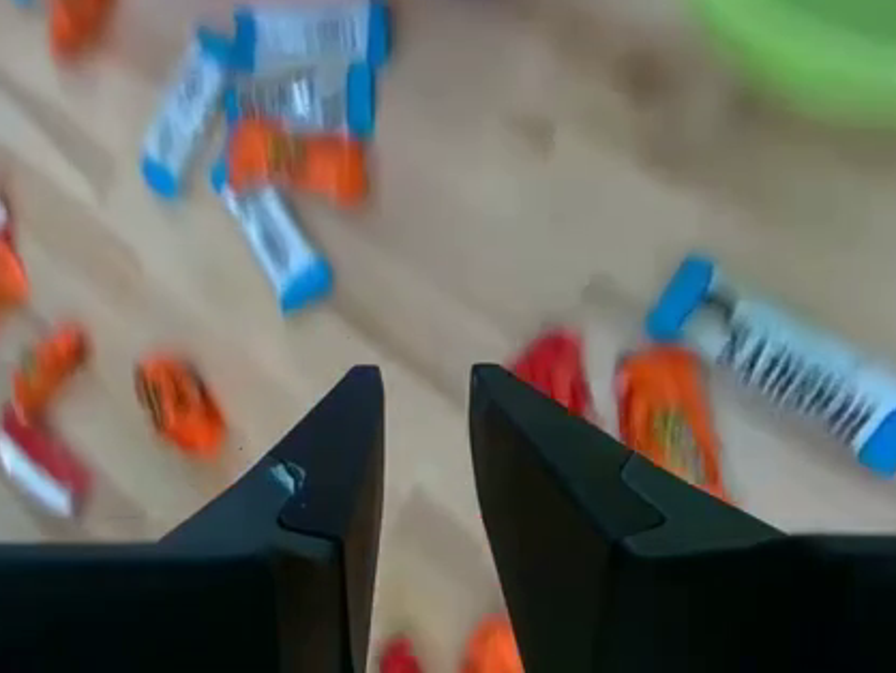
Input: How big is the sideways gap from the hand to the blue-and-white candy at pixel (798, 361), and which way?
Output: right: 14.0 centimetres
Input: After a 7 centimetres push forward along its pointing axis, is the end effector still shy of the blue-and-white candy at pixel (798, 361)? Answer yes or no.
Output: yes
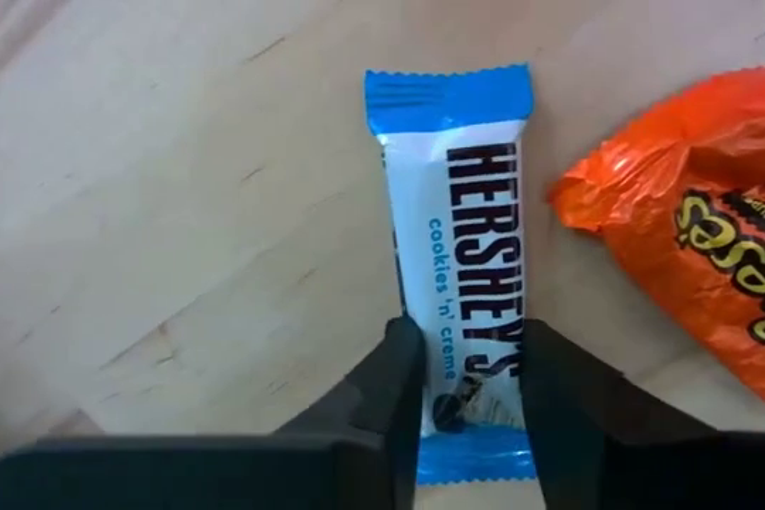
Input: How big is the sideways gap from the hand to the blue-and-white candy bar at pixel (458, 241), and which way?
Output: left: 0.4 centimetres
